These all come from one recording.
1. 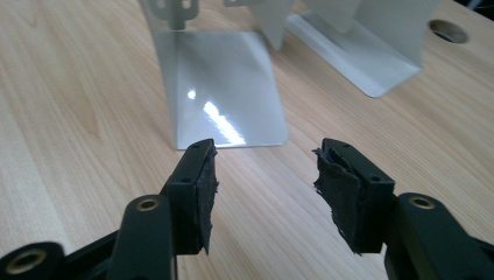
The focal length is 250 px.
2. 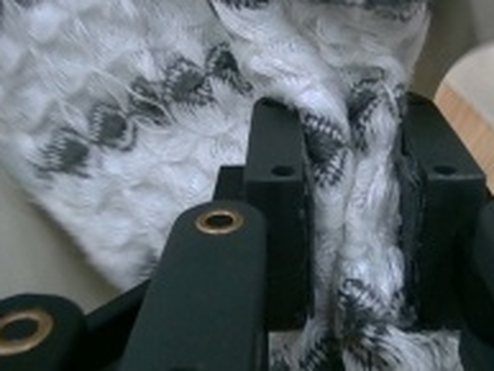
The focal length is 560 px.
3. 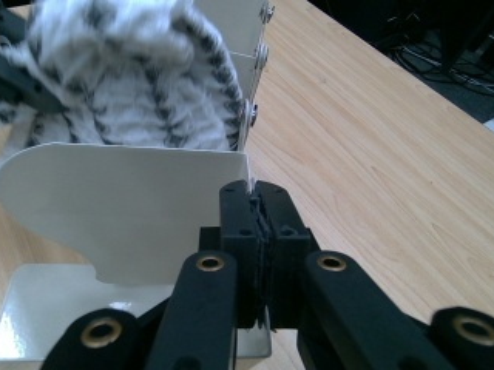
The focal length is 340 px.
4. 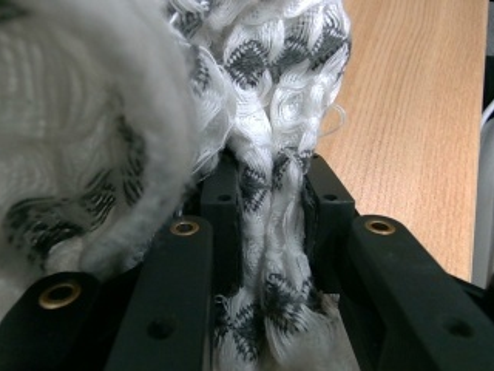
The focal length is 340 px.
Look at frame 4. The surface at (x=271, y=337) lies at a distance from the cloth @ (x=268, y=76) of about 0.065 meters.
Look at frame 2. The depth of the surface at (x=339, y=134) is 0.092 meters.
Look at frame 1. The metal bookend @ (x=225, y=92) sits 0.213 meters from the camera.
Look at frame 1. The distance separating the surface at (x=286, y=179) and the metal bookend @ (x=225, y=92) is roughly 0.089 meters.
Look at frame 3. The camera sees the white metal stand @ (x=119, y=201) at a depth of 0.157 meters.
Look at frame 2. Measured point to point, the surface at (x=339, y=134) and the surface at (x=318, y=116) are 0.005 meters apart.
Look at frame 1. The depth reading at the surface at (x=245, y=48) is 0.247 meters.
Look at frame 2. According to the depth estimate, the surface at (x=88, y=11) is 0.127 meters from the camera.
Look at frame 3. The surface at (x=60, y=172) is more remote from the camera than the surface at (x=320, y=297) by 0.066 meters.
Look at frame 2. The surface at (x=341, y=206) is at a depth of 0.090 meters.
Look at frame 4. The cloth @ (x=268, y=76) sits 0.086 meters from the camera.
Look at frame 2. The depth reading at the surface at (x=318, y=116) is 0.093 meters.
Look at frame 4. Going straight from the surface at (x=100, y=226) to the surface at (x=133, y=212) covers 0.009 meters.
